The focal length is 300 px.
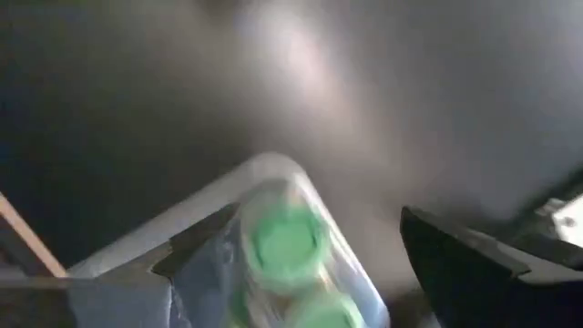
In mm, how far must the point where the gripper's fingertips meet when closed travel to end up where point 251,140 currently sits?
155

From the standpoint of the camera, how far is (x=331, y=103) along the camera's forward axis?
0.257 m

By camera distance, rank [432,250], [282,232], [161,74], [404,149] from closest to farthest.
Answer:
[432,250] → [282,232] → [161,74] → [404,149]

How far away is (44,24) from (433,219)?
0.948 ft

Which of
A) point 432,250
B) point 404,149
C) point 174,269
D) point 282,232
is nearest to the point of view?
point 174,269

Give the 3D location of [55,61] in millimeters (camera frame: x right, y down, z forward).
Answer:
(-182, -80, 223)

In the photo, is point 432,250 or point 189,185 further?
point 189,185

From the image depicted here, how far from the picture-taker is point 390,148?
27.0 centimetres

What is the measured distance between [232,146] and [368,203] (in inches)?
5.19

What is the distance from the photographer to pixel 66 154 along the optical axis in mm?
232

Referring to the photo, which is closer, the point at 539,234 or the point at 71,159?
the point at 71,159

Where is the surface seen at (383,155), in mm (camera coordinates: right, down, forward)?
(82, -10, 269)

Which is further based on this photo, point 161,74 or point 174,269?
point 161,74

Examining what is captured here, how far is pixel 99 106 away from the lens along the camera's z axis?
0.230 m

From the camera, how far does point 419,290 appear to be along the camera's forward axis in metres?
0.294

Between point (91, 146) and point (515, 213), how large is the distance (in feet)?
1.302

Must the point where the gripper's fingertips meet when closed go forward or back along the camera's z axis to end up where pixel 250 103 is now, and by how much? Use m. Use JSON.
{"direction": "forward", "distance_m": 0.138}

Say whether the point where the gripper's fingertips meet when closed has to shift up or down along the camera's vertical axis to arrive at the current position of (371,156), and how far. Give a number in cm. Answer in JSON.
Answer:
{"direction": "up", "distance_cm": 2.8}

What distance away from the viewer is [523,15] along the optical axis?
10.73 inches

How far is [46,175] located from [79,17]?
124 mm

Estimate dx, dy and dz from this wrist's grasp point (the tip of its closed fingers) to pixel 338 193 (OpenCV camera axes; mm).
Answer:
(29, 6, 155)

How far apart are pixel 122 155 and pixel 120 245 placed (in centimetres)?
7.5

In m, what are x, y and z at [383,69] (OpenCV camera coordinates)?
(0.079, -0.085, 0.260)

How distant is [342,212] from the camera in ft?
0.874

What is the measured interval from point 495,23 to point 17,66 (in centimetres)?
40.0

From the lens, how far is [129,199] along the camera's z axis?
0.243 metres

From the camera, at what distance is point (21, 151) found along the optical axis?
22.7cm
